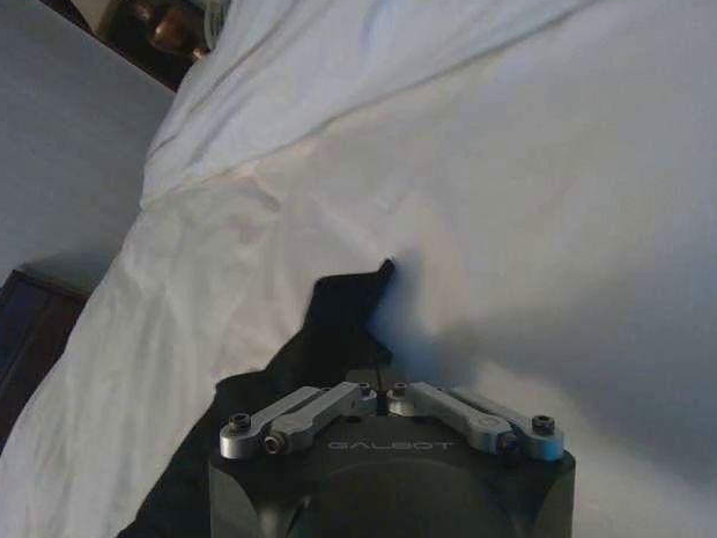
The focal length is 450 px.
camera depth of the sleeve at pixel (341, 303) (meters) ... 0.274
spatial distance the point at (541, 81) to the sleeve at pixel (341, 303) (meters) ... 0.172
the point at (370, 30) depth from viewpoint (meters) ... 0.375
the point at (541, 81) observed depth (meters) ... 0.258
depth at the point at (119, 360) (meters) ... 0.691
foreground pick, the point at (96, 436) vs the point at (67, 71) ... point at (96, 436)
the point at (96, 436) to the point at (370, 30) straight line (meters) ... 0.601
